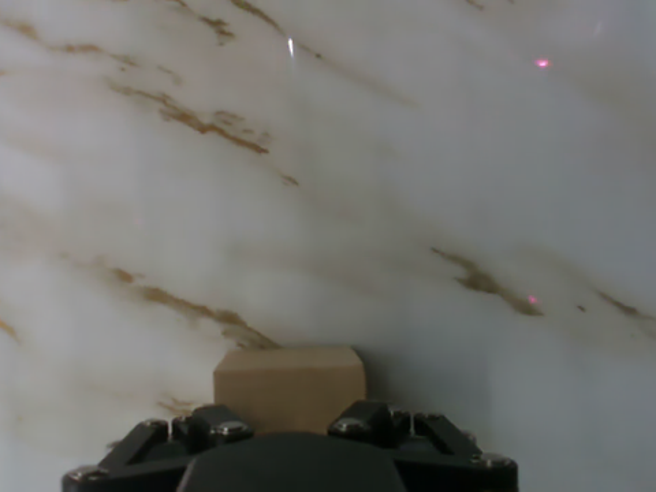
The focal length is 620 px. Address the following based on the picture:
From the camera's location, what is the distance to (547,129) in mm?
291

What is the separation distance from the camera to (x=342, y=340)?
0.30 m

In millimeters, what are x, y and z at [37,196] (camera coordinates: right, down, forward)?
(-148, -25, 309)

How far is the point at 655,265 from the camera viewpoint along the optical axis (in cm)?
28.6

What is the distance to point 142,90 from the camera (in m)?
0.31

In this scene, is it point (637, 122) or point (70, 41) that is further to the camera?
point (70, 41)

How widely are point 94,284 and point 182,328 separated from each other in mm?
50

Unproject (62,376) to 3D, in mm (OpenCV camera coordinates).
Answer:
(-134, 66, 306)

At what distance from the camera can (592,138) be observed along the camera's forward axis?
0.951ft

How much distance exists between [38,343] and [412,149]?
209 mm

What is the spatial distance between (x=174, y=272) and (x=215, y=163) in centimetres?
5.8

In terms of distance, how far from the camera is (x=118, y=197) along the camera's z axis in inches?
12.06

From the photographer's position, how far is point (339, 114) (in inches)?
11.77

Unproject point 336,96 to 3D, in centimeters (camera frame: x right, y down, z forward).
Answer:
(0.4, -7.3, 29.9)

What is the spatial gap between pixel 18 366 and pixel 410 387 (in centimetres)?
19.6

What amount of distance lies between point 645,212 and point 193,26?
0.759 feet

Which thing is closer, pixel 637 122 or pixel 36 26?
pixel 637 122

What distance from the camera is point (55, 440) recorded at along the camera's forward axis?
306 millimetres

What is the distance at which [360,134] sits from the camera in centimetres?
29.8
